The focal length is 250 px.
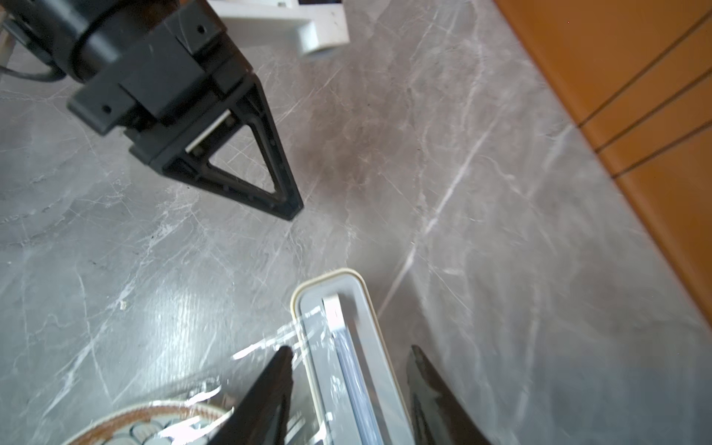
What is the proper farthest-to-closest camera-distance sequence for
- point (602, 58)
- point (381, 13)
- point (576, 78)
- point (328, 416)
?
point (381, 13), point (576, 78), point (602, 58), point (328, 416)

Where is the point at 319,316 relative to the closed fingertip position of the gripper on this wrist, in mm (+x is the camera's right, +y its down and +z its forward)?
(-20, 12, 72)

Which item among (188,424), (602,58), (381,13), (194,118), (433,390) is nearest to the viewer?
(433,390)

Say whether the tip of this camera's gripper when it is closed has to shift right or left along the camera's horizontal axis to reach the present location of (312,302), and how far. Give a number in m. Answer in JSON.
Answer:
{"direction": "left", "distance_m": 0.025}

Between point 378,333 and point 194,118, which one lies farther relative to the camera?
point 378,333

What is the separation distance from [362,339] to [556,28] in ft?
1.458

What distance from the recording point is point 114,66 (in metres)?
0.091

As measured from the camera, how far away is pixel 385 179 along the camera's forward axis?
10.87 inches

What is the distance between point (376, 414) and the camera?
147 millimetres

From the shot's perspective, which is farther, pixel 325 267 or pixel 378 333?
pixel 325 267

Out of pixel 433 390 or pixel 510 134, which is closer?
pixel 433 390

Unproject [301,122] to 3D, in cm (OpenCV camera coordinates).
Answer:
(-5.7, -10.7, 30.4)

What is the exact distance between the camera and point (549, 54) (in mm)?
349

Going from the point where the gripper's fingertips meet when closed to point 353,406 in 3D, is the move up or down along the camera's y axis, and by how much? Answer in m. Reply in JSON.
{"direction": "down", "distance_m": 0.055}

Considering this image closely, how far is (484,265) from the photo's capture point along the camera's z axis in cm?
24.2

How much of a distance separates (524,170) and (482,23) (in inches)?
9.44

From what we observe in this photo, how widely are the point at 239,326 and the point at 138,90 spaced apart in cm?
18.5

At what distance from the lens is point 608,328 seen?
0.729 feet

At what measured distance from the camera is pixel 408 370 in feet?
0.305

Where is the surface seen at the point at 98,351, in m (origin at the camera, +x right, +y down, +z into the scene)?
(-0.213, 0.107, 0.212)

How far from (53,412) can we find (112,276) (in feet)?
0.329

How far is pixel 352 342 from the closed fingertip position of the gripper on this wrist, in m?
0.070

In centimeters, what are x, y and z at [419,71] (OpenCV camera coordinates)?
(9.6, -18.3, 33.7)

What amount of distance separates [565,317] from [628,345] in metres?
0.052

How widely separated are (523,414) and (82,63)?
347 millimetres

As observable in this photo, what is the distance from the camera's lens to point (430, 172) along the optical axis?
0.280 metres

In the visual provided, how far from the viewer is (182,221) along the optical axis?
0.256m
